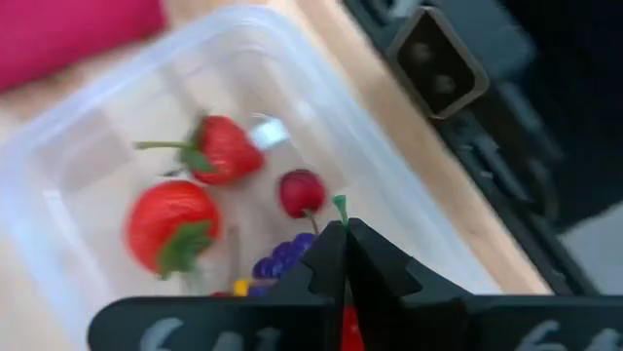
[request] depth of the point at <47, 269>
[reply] 15.4 centimeters from the camera.
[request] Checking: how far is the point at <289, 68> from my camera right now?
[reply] 17.7 centimeters.
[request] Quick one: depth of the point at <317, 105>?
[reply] I'd estimate 17.3 centimeters.
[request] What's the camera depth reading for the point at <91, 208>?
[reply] Roughly 16.0 centimeters.
